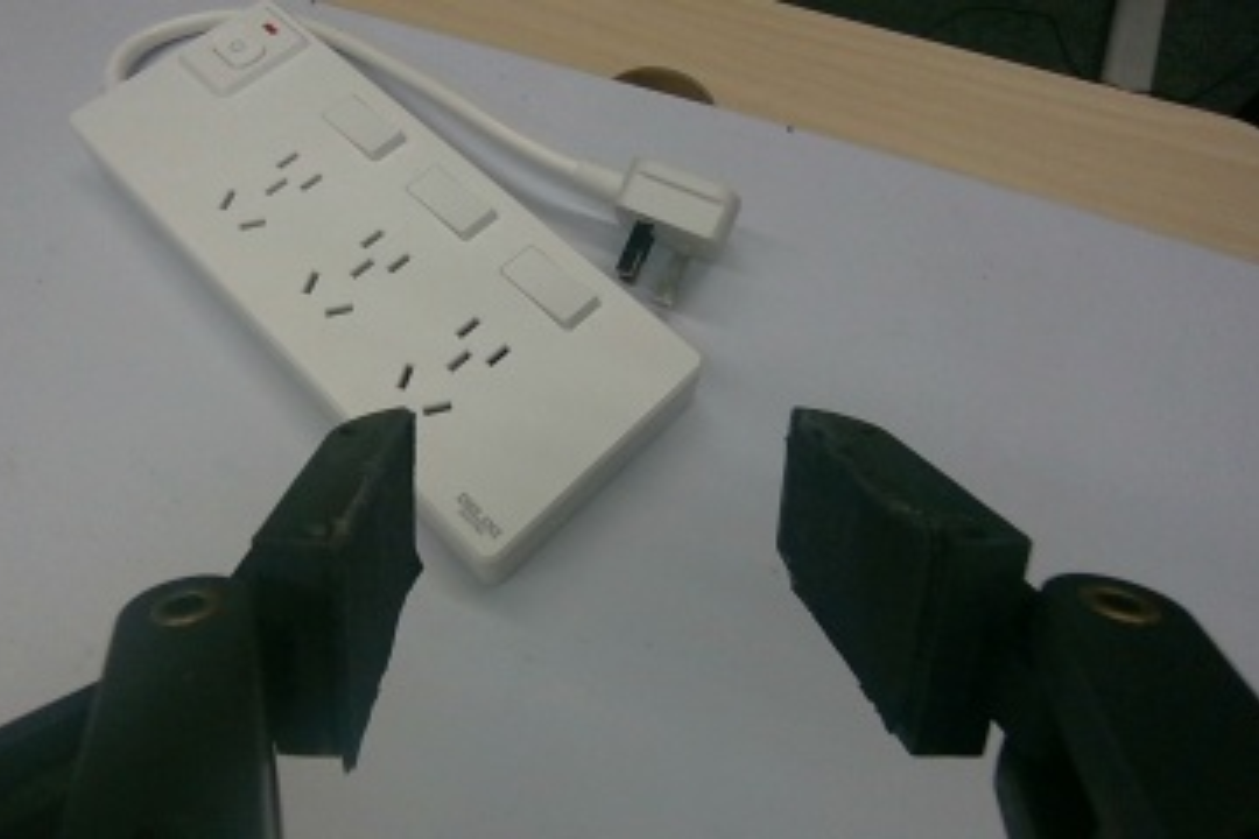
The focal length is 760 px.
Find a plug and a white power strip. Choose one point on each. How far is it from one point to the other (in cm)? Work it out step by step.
Plug: pixel (673, 204), depth ≈ 22.4 cm
White power strip: pixel (414, 291), depth ≈ 22.3 cm
Offset across the image ≈ 8.0 cm
Depth offset = 22.4 - 22.3 = 0.1 cm
Total distance = sqrt(offset across the image^2 + depth offset^2) = sqrt(8.0^2 + 0.1^2) = 8.0 cm
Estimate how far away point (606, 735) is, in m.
0.197
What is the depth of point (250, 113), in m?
0.252
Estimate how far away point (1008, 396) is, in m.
0.233
